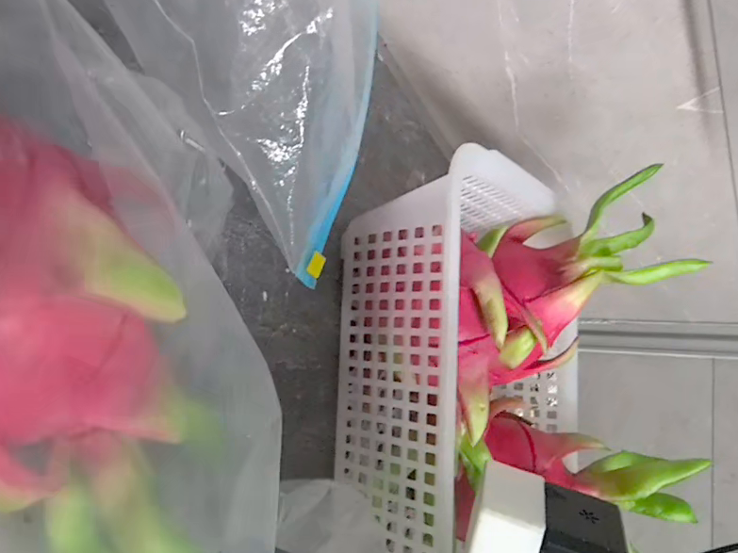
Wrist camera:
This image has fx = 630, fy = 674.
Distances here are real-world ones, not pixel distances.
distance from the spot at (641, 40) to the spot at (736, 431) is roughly 58.2 cm
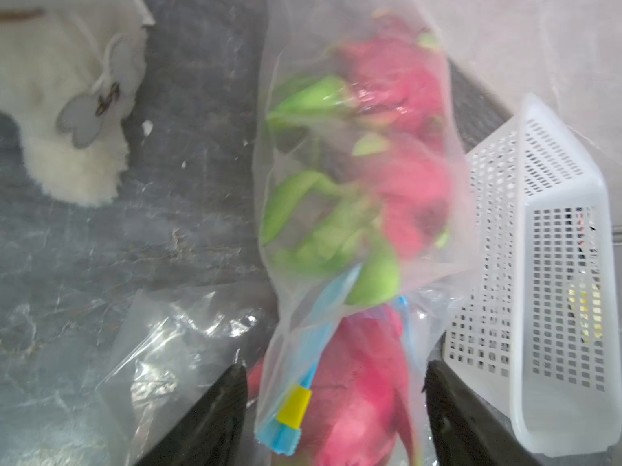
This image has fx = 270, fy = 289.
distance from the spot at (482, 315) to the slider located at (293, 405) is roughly 25.6 cm
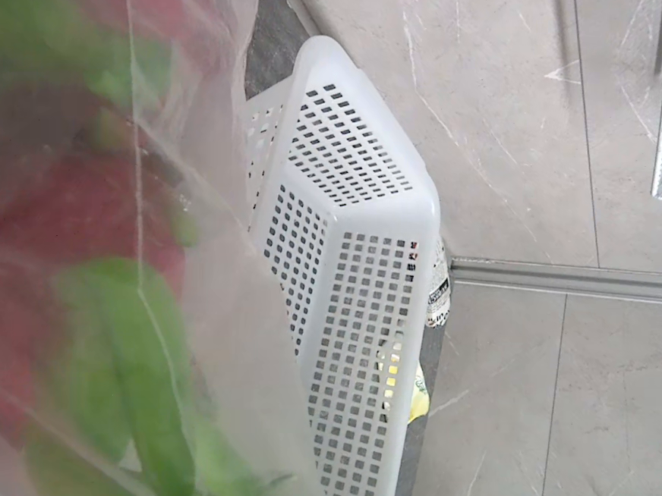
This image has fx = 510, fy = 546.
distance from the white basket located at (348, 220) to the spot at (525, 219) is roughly 36.4 cm
